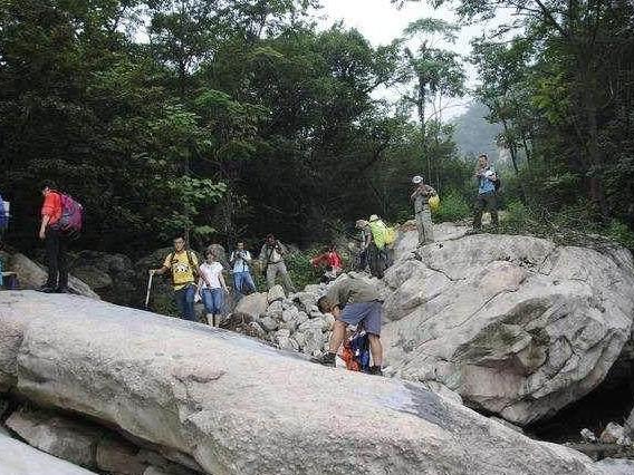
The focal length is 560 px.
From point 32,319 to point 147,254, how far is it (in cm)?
1360

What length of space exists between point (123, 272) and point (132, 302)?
4.24ft

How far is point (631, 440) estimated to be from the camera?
29.3ft

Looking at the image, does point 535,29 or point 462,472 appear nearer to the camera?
point 462,472

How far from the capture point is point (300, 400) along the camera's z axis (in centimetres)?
445

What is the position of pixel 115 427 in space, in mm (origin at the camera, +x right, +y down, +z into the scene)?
(-2091, 1975, 5761)

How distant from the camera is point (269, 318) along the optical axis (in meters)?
13.9

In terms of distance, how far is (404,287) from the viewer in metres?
12.6

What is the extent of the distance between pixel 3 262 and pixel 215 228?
11282 mm

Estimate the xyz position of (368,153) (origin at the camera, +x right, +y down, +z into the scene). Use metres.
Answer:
(2.72, -4.42, 29.16)

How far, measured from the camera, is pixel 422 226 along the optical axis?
49.6 feet

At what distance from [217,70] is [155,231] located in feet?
21.8

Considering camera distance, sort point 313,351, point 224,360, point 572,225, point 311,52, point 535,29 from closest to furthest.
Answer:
point 224,360, point 313,351, point 572,225, point 535,29, point 311,52

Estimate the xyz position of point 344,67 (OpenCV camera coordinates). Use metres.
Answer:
(1.39, -8.68, 28.37)

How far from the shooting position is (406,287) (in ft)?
41.2

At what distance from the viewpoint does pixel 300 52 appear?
2545 cm

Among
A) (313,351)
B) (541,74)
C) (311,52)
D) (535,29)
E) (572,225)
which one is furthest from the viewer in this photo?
(311,52)

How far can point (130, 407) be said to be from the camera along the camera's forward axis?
5.20 meters

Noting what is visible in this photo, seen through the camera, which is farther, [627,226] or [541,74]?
[541,74]

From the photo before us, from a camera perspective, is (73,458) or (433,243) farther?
(433,243)

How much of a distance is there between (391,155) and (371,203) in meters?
3.60

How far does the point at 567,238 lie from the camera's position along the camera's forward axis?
1239 cm

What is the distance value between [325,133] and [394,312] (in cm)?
1740
